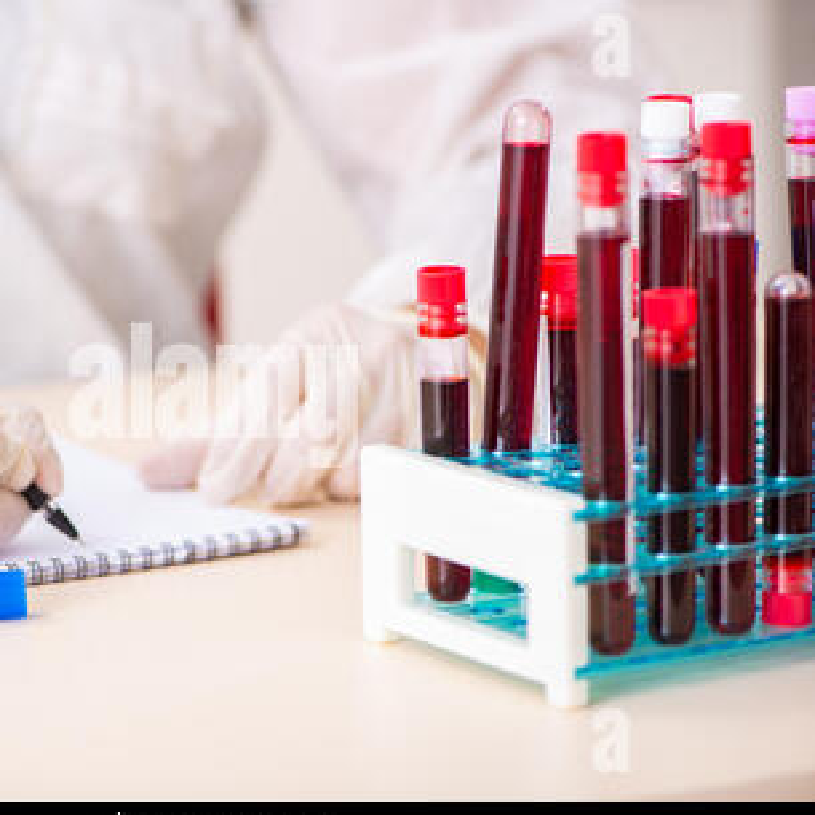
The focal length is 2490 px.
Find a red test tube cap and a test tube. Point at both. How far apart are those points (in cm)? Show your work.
Red test tube cap: at (602, 167), depth ≈ 72.9 cm
Test tube: at (605, 372), depth ≈ 73.7 cm
Offset across the image ≈ 6.0 cm
Depth offset = 73.7 - 72.9 = 0.8 cm
Total distance = sqrt(offset across the image^2 + depth offset^2) = sqrt(6.0^2 + 0.8^2) = 6.1 cm
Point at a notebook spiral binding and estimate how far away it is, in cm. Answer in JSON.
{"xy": [156, 554], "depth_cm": 90.2}
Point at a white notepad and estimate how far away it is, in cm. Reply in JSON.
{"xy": [52, 554], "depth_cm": 90.9}
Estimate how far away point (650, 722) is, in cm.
73.9
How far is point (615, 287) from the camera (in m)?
0.737
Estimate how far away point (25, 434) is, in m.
0.902
